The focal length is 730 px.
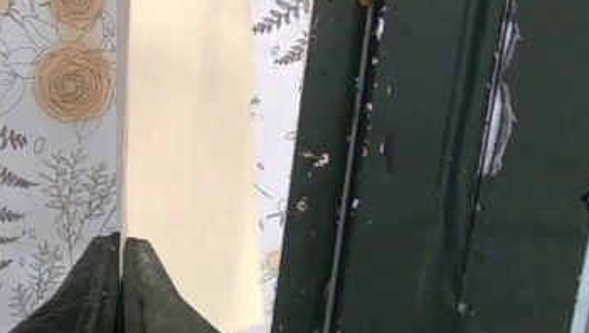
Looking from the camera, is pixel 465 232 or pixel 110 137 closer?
pixel 110 137

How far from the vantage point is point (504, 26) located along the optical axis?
377mm

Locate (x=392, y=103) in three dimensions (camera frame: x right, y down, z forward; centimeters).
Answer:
(4.6, -3.1, 37.7)

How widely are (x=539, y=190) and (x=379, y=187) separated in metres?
0.08

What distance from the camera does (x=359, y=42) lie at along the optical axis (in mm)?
386

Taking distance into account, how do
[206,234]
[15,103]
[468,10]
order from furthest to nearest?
[468,10], [15,103], [206,234]

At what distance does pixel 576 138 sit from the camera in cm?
39.4

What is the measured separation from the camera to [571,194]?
0.40 m

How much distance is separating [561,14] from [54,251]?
27.5 centimetres

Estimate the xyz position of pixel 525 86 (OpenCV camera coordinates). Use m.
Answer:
(0.109, -0.039, 0.384)

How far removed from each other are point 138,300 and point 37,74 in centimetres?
26.8

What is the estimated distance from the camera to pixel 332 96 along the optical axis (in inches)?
15.18

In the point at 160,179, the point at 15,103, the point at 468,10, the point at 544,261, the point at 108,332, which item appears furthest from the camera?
the point at 544,261

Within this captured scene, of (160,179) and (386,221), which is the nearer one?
(160,179)

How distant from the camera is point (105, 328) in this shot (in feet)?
0.30

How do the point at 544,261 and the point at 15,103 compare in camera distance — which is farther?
the point at 544,261

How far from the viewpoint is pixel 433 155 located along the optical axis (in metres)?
0.39

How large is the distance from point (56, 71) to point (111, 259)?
0.24m

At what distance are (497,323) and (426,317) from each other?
0.04 metres

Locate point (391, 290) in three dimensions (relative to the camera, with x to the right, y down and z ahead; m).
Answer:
(0.048, 0.064, 0.394)

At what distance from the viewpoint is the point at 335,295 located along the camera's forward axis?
1.286ft

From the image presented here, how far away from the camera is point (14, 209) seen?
0.35 m

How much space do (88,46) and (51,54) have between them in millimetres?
19
